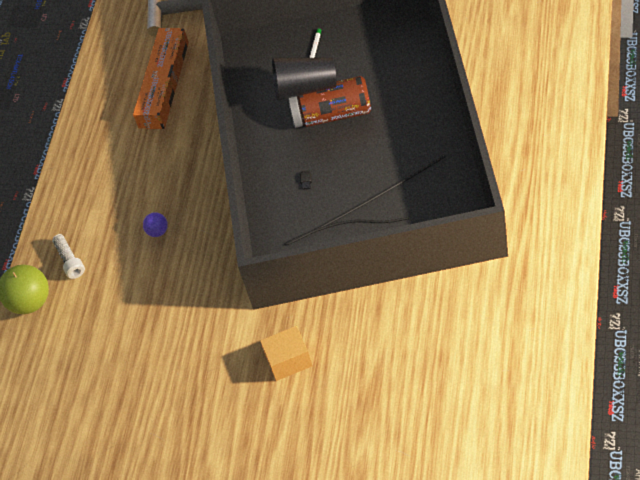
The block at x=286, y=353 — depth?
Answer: The camera sees the block at x=286, y=353 at a depth of 2.09 metres.
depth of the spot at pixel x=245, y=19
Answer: The spot at pixel x=245, y=19 lies at roughly 2.52 metres from the camera.
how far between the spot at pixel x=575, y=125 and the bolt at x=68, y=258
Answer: Going straight from the spot at pixel x=575, y=125 to the bolt at x=68, y=258 covers 0.84 metres.
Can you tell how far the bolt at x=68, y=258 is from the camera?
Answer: The distance between the lens and the bolt at x=68, y=258 is 2.28 metres.
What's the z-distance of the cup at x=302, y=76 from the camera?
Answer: Looking through the camera, the cup at x=302, y=76 is about 2.30 metres away.
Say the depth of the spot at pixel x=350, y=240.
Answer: The camera depth at the spot at pixel x=350, y=240 is 2.10 metres.
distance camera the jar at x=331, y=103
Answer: From the viewpoint of this photo, the jar at x=331, y=103 is 2.34 metres away.
